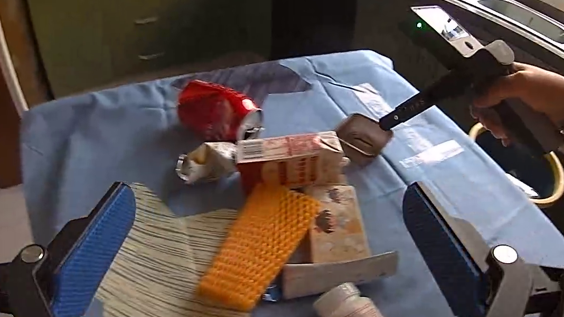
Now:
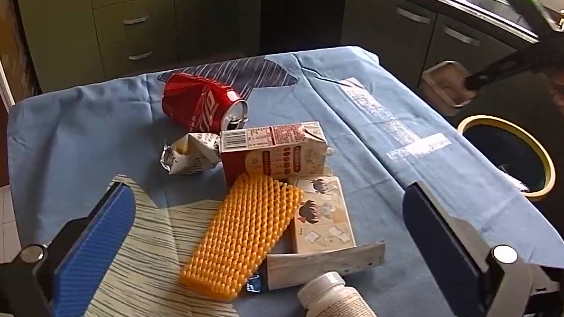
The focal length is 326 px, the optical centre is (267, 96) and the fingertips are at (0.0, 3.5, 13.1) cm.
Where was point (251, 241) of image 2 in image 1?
[269, 252]
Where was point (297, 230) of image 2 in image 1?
[312, 240]
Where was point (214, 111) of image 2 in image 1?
[230, 120]
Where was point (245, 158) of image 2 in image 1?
[261, 169]
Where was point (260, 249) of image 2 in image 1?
[277, 259]
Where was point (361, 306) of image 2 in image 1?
[375, 316]
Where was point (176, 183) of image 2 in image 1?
[192, 192]
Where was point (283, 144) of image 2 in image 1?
[300, 155]
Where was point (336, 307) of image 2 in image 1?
out of view
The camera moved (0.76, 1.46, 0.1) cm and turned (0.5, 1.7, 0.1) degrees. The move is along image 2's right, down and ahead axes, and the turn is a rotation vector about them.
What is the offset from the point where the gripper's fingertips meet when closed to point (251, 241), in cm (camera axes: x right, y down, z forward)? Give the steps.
Same point in image 1: (269, 252)
Lens distortion: too large to triangulate
Depth ≈ 26.6 cm
Right of the camera ≈ -1.4 cm
Down from the camera ≈ 12.8 cm
From the fingertips = (right, down, depth) - fingertips = (-1.4, 12.8, 26.6) - (0.0, 3.5, 13.1) = (-1.4, 9.3, 13.5) cm
Would closing now pinch that exact spot? no
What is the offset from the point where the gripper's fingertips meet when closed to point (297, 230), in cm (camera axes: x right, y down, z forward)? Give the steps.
Same point in image 1: (312, 240)
Lens distortion: too large to triangulate
Depth ≈ 29.6 cm
Right of the camera ≈ 2.8 cm
Down from the camera ≈ 13.0 cm
From the fingertips = (right, down, depth) - fingertips = (2.8, 13.0, 29.6) - (0.0, 3.5, 13.1) = (2.8, 9.5, 16.5) cm
Would closing now pinch that exact spot? no
